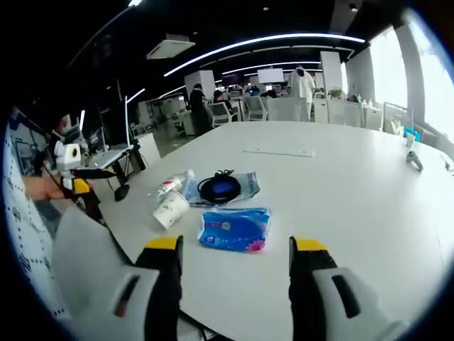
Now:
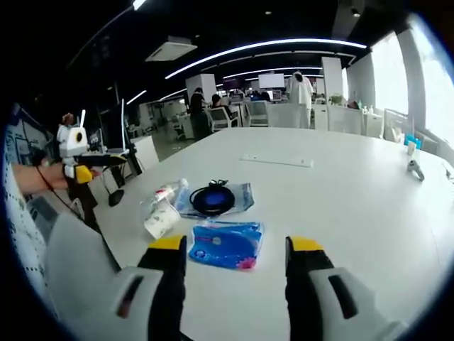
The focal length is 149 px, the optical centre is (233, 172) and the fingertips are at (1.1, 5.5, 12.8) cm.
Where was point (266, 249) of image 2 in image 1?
[273, 233]
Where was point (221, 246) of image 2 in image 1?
[231, 231]
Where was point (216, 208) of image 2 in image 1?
[223, 196]
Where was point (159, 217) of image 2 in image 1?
[169, 206]
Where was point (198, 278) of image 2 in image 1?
[207, 263]
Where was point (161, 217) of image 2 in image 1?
[170, 206]
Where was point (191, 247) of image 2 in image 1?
[201, 233]
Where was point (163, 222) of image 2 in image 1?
[172, 210]
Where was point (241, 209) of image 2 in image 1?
[248, 196]
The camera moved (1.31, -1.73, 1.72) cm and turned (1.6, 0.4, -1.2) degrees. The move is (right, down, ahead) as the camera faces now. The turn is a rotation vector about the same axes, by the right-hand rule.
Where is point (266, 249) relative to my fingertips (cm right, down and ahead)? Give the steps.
Match in image 1: (273, 233)
Lens distortion: too large to triangulate
Estimated depth ≈ 24.9 cm
Right of the camera ≈ 6.2 cm
Down from the camera ≈ 14.4 cm
From the fingertips = (right, down, depth) − fingertips = (6.2, 14.4, 24.9) − (1.1, 5.5, 12.8) = (5.1, 8.9, 12.1) cm
Is that point where the fingertips would close? no
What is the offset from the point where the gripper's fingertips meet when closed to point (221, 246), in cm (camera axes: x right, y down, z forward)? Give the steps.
Match in image 1: (231, 231)
Lens distortion: too large to triangulate
Estimated depth ≈ 25.7 cm
Right of the camera ≈ -2.2 cm
Down from the camera ≈ 14.0 cm
From the fingertips = (right, down, depth) − fingertips = (-2.2, 14.0, 25.7) − (1.1, 5.5, 12.8) = (-3.3, 8.5, 12.9) cm
Is that point where the fingertips would close? no
